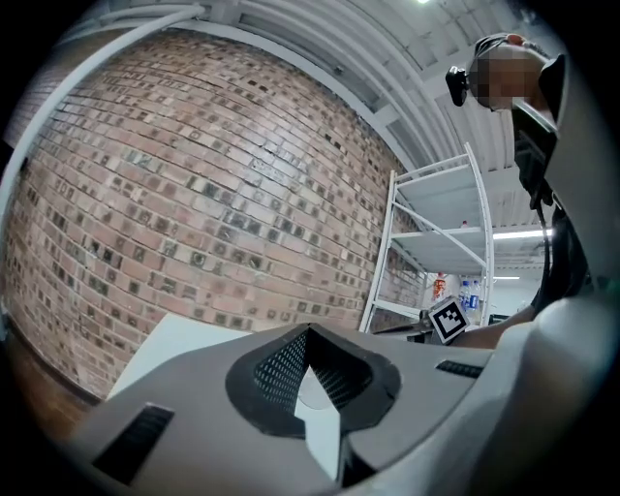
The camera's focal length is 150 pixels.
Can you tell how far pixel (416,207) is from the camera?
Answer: 1066 mm
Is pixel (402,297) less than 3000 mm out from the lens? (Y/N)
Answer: Y
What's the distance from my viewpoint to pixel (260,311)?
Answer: 530 mm
